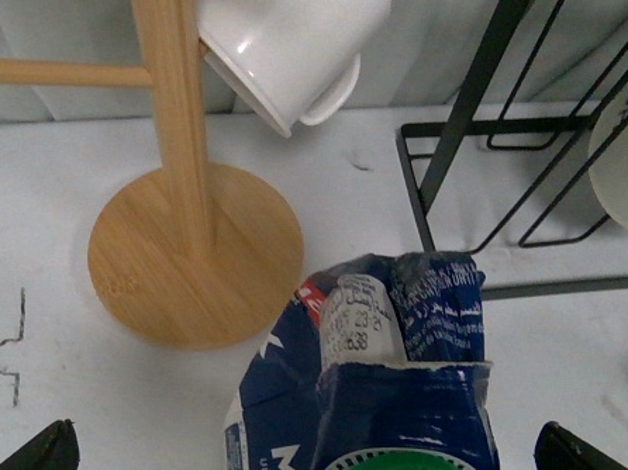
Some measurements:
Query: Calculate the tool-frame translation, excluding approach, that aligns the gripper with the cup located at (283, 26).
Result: Right: 5 mm, up: 57 mm
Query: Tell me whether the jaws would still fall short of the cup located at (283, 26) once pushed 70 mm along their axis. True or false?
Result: True
